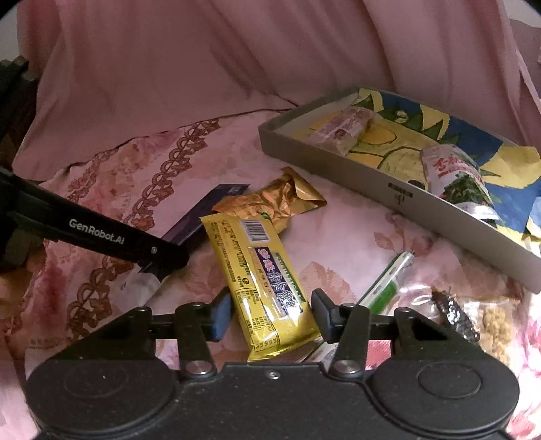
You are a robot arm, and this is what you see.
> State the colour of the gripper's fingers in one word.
Black
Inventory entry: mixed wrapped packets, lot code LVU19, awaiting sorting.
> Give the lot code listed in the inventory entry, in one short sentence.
The lot code is LVU19.
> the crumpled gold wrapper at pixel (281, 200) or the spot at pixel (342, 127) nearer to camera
crumpled gold wrapper
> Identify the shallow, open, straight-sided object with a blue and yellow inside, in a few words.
A shallow tray or box
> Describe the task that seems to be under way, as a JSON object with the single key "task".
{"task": "picking up wrapped packets from a cloth-covered surface, perhaps to put them in the tray"}
